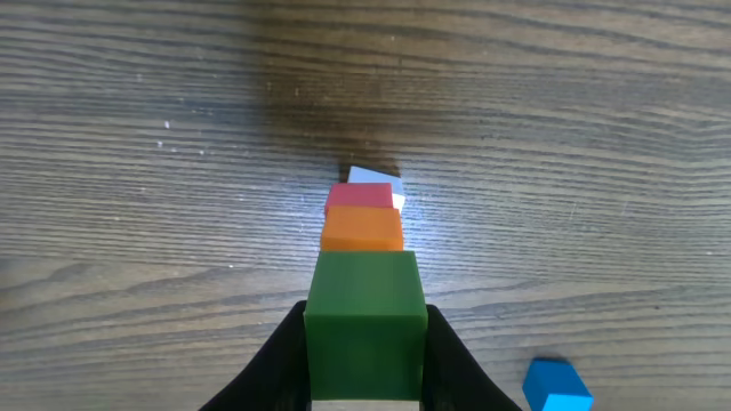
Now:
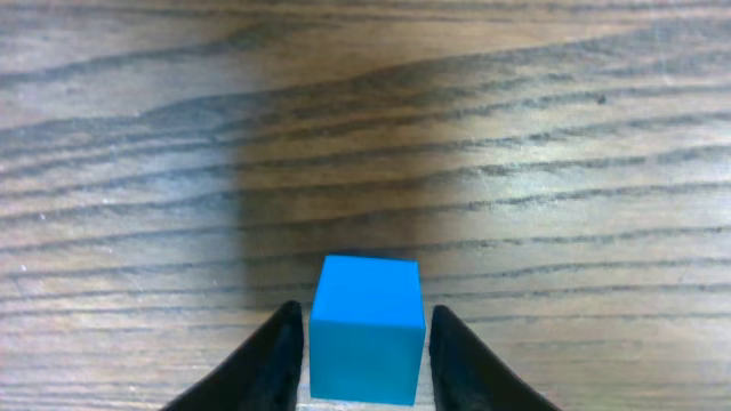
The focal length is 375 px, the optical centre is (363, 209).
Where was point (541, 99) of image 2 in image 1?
[635, 305]
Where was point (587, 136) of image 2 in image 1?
[651, 318]
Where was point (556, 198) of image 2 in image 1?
[636, 339]
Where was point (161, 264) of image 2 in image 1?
hidden
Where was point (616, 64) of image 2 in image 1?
[665, 295]
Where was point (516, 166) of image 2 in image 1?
[621, 327]
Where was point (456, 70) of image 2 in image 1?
[603, 295]
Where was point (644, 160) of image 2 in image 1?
[674, 326]
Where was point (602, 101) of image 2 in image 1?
[658, 306]
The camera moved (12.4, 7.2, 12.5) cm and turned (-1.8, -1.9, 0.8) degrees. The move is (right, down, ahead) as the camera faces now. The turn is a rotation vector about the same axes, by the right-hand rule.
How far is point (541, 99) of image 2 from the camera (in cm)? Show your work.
Same point in image 1: (635, 305)
Lens distortion: small
With the camera's turn undone = (635, 305) rotated by (1.8, 1.9, -0.8) degrees = (654, 291)
Disparity in y = 291 − 99 = 192 px
Pixels from centre = 291 − 209 = 82 px
Depth = (focal length × move down − pixels from centre × move ahead) ÷ disparity = (375 × 7.2 − 82 × 12.5) ÷ 192 = (2700 − 1025) ÷ 192 = 1675 ÷ 192 = 8.7 cm
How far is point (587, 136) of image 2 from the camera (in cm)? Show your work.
Same point in image 1: (651, 318)
Lens distortion: small
With the camera's turn undone = (651, 318) rotated by (1.8, 1.9, -0.8) degrees = (670, 304)
Disparity in y = 304 − 136 = 168 px
Pixels from centre = 304 − 209 = 95 px
Depth = (focal length × move down − pixels from centre × move ahead) ÷ disparity = (375 × 7.2 − 95 × 12.5) ÷ 168 = (2700 − 1187.5) ÷ 168 = 1512.5 ÷ 168 = 9.0 cm
